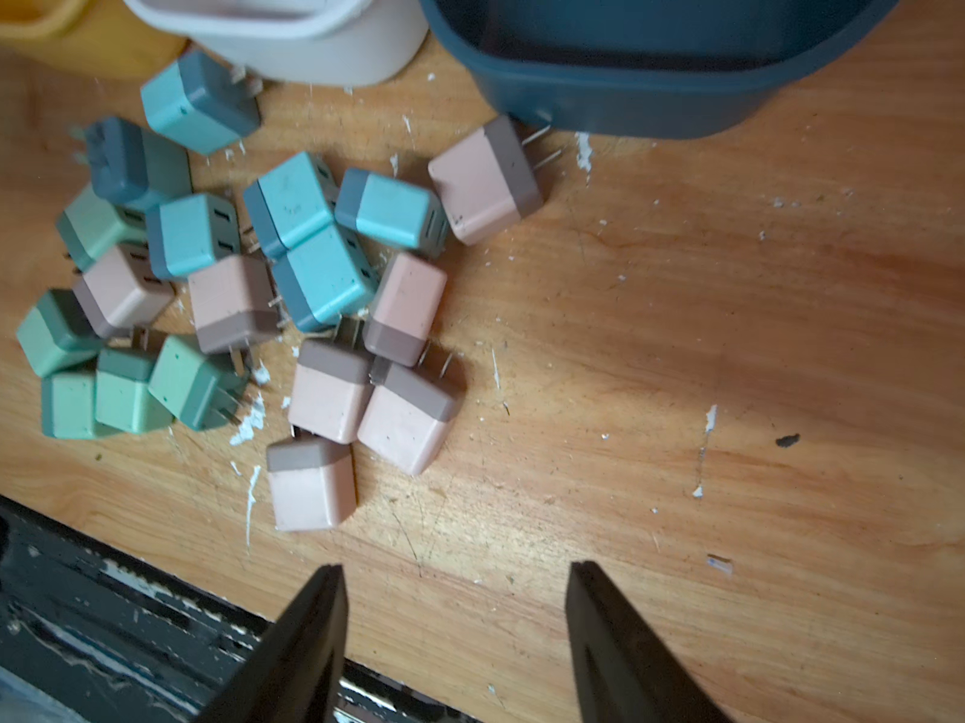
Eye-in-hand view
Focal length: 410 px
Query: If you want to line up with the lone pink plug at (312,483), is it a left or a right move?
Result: left
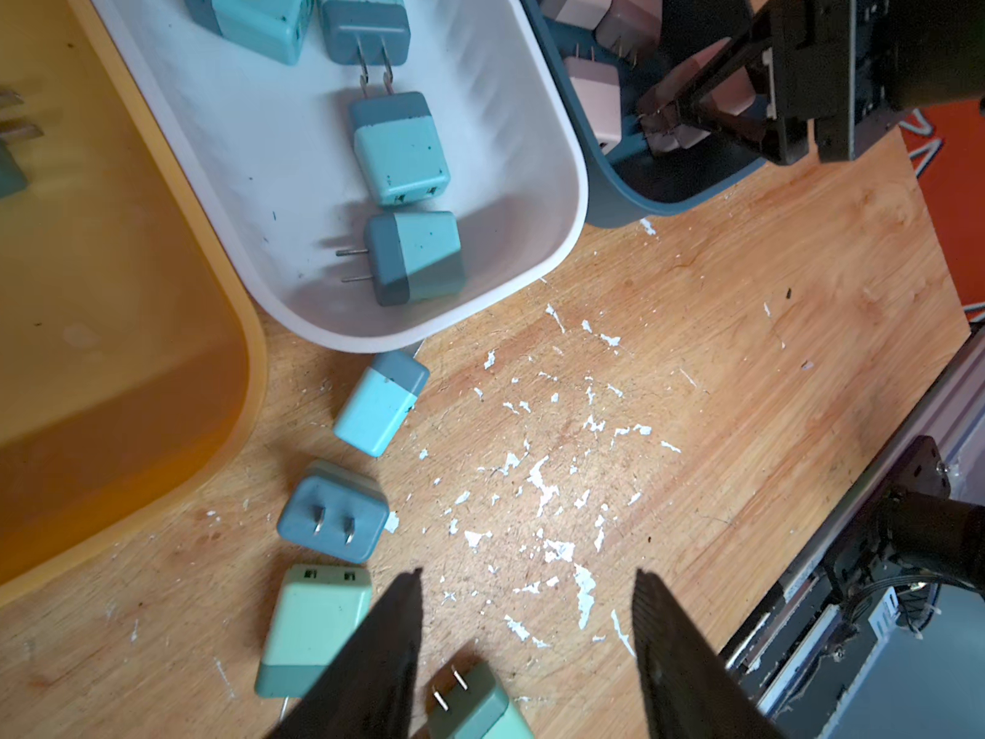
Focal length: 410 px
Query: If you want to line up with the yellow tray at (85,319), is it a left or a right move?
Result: left
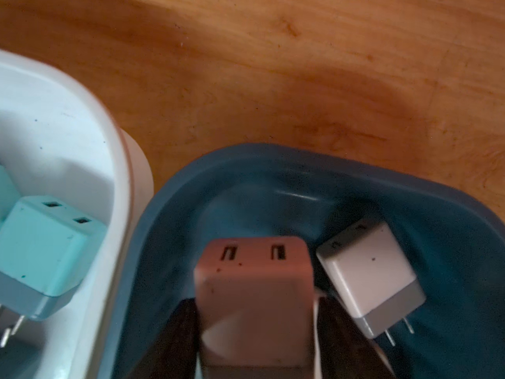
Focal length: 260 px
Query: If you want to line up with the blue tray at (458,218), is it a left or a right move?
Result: right
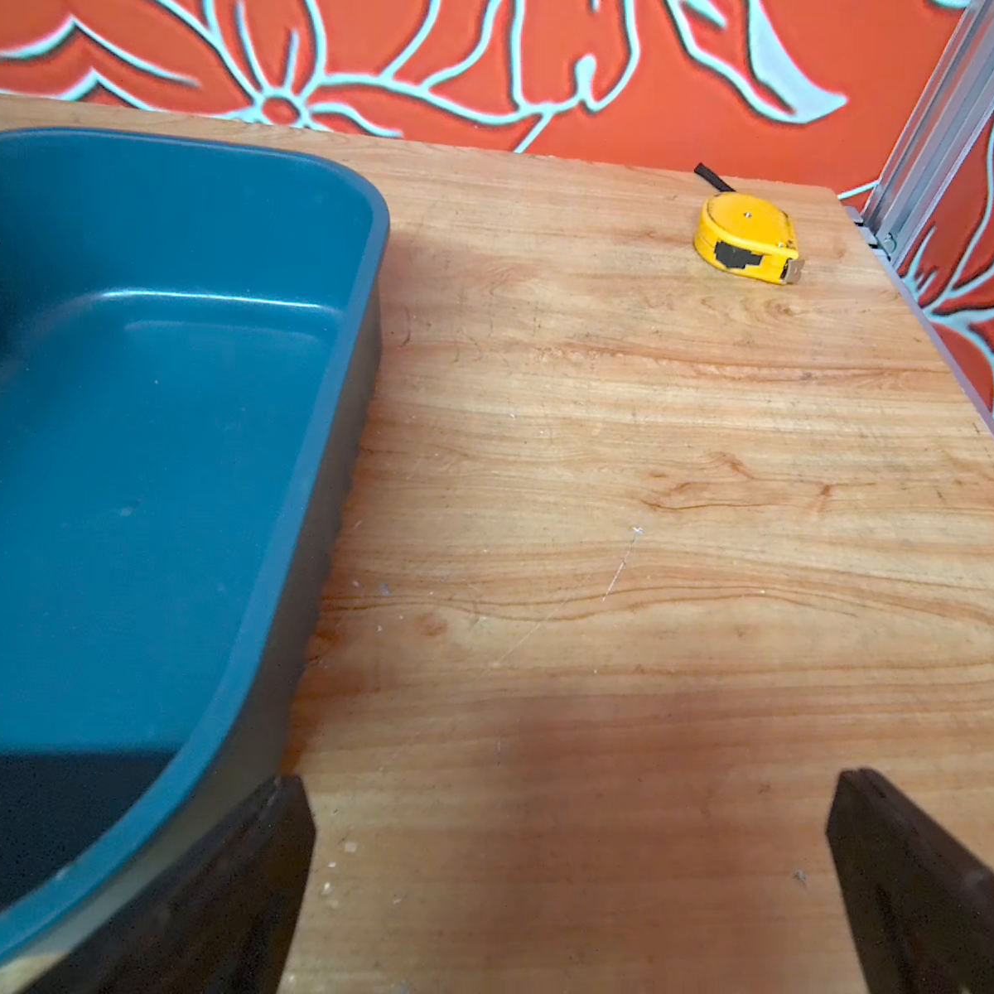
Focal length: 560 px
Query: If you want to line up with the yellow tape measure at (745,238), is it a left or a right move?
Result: right
